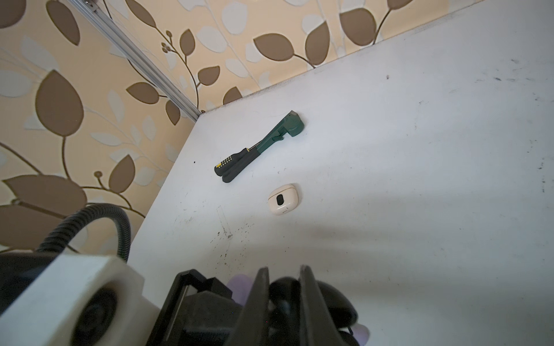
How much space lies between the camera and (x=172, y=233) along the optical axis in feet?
1.49

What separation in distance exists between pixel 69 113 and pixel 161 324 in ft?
2.09

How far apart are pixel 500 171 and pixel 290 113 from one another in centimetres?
34.1

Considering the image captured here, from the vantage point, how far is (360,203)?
0.28 meters

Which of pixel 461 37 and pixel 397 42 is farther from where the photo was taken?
pixel 397 42

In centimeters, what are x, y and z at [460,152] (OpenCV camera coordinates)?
(23.4, -1.9, 25.8)

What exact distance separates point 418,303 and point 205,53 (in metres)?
0.72

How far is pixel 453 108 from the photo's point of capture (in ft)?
0.96

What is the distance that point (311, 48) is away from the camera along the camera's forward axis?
1.759ft

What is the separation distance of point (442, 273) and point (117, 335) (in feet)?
0.88

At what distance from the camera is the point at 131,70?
2.071 feet

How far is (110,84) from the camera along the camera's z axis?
578 mm

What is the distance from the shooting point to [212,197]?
1.492ft

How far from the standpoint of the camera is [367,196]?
0.28 meters

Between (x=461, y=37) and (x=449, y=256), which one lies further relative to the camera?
(x=461, y=37)

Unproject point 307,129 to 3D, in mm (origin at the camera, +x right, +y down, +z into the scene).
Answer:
(51, -76, 424)

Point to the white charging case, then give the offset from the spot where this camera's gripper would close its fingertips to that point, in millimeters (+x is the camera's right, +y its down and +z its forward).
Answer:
(283, 199), offset (0, -1, 231)
